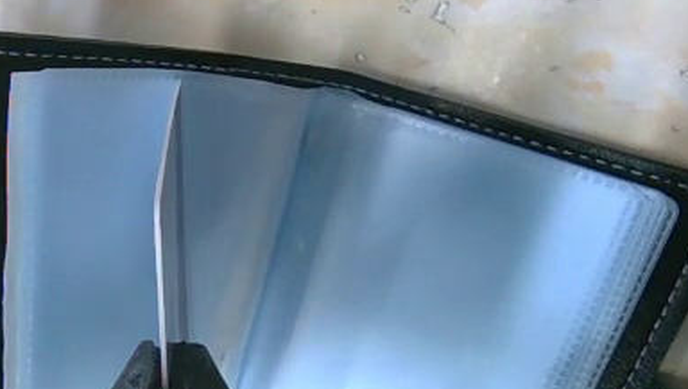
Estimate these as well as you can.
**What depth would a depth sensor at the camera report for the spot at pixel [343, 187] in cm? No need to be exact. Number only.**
16

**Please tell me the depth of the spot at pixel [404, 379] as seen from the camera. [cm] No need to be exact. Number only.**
17

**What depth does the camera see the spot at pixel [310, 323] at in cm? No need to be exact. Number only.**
17

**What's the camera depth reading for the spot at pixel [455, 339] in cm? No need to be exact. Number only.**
16

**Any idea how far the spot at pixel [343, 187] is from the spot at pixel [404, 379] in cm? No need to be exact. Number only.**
4

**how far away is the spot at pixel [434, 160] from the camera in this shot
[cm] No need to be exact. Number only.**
16

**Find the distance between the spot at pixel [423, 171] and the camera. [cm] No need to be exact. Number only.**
16

